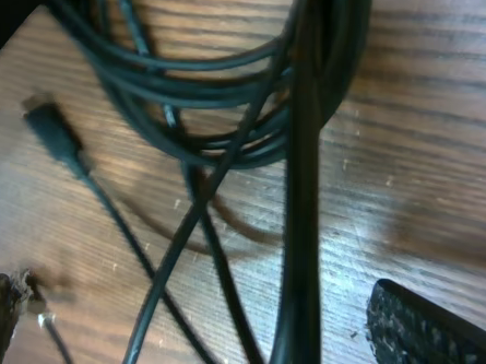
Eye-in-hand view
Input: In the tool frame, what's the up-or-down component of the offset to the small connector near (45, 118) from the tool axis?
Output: Up: 3 cm.
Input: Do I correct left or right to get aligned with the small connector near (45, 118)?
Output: Left.
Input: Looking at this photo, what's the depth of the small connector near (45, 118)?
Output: 15 cm.
